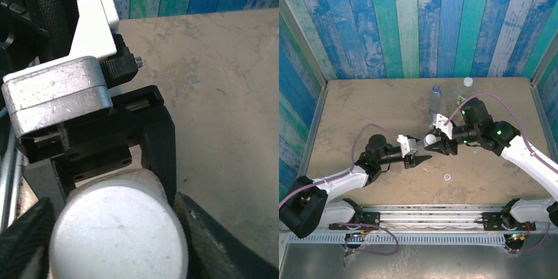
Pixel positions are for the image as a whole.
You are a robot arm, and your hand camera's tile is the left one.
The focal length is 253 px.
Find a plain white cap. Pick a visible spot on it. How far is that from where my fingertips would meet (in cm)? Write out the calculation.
Where the fingertips would meet: at (114, 209), depth ≈ 9.6 cm
Plain white cap: at (117, 231), depth ≈ 7.0 cm
Forward = object depth − fingertip depth = 7.0 − 9.6 = -2.6 cm
Right of the fingertips ≈ 0.0 cm
Down from the fingertips ≈ -0.3 cm
Total distance = √(forward² + right² + down²) = √((-2.6)² + 0.0² + (-0.3)²) = 2.6 cm
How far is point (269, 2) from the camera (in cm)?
70.2
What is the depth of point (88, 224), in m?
0.071
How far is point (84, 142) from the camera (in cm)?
15.4
